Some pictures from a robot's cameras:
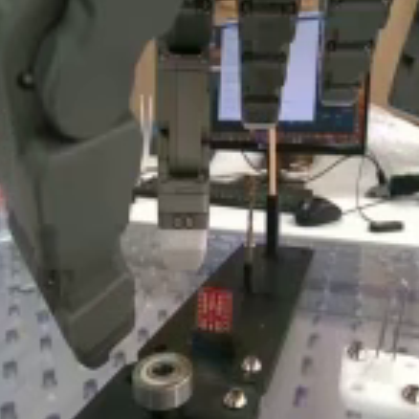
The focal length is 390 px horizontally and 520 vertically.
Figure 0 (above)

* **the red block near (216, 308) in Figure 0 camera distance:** 8.0in
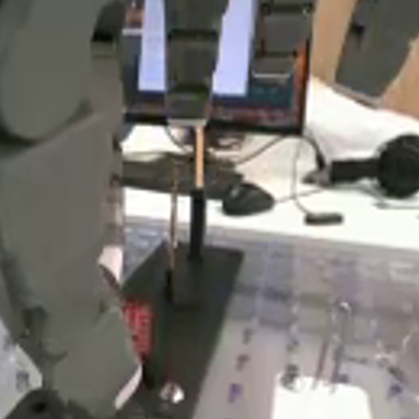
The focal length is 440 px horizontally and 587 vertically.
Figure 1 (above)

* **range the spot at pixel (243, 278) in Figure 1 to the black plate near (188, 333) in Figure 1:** 3.9in
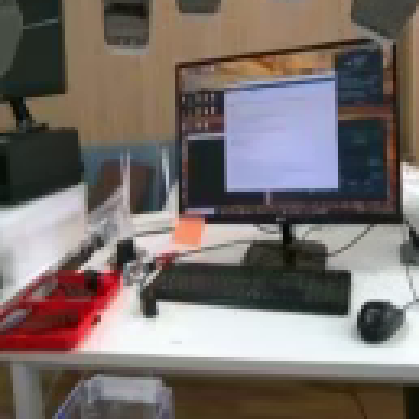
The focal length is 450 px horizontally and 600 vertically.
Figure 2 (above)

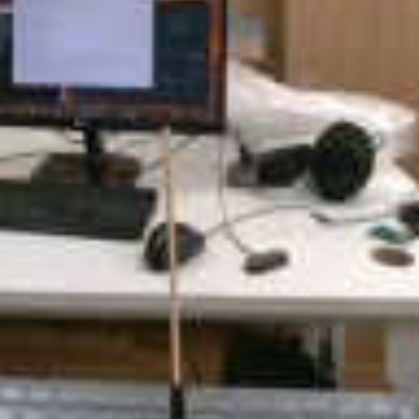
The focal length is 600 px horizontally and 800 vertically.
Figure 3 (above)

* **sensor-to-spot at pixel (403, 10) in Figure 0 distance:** 89.7in
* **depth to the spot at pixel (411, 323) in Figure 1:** 10.9in
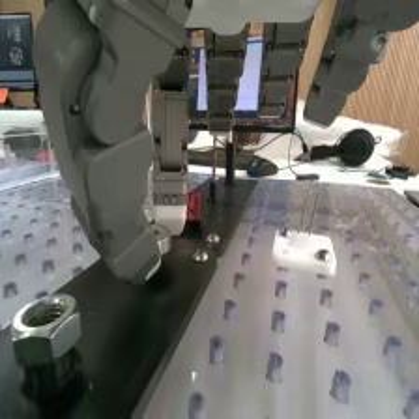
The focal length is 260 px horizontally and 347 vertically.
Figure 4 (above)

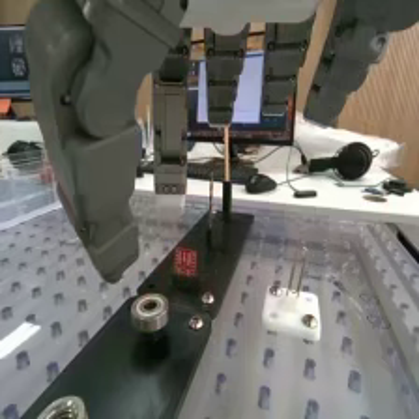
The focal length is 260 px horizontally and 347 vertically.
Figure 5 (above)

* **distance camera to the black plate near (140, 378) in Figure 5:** 5.3in
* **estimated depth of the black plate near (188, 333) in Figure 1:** 9.1in
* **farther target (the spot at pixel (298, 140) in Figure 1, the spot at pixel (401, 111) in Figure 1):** the spot at pixel (401, 111) in Figure 1
